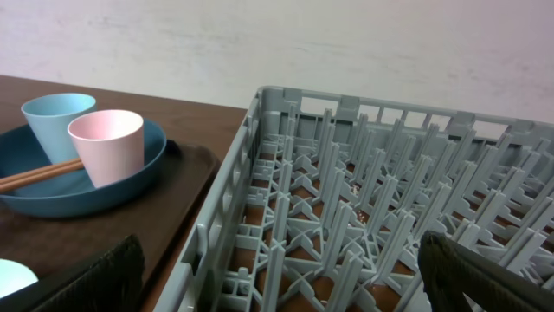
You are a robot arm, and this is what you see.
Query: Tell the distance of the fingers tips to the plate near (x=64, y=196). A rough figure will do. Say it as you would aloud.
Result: twenty-six centimetres
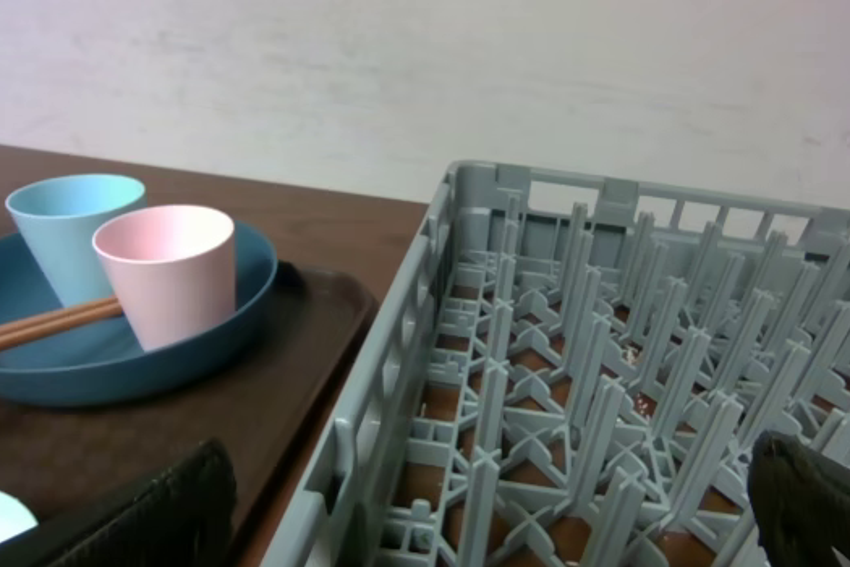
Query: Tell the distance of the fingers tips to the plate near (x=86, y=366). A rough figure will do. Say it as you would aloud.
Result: twenty-six centimetres
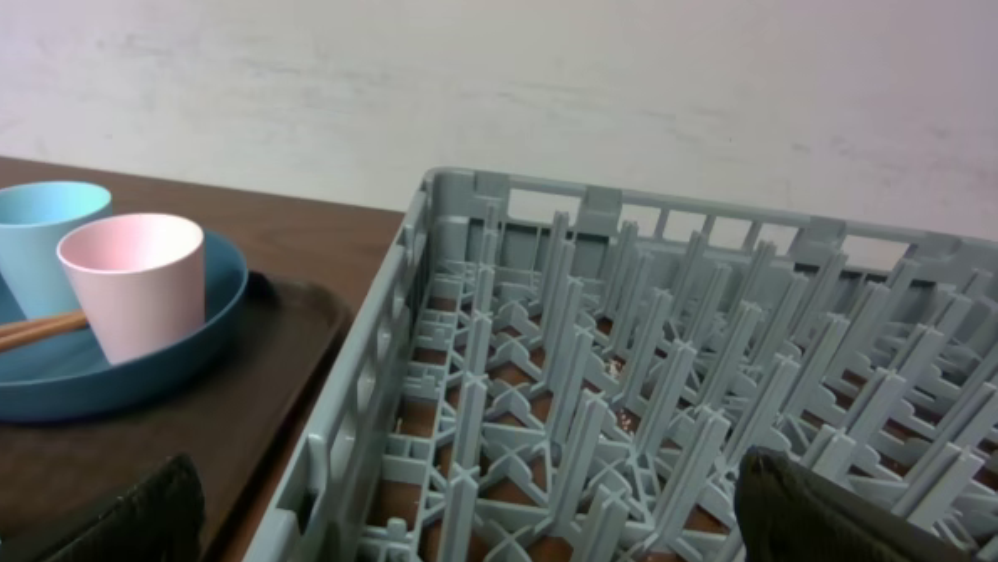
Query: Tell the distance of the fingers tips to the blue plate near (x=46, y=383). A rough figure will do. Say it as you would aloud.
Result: twenty-seven centimetres
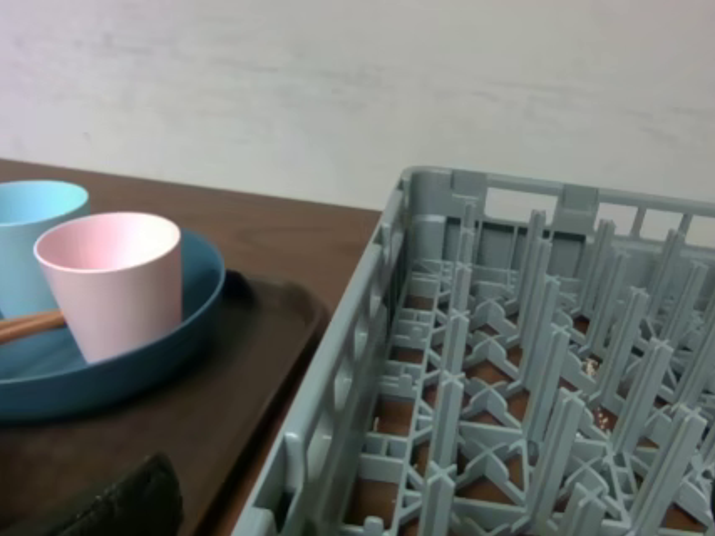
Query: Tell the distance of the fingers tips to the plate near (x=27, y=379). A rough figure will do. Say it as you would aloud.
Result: twenty-six centimetres
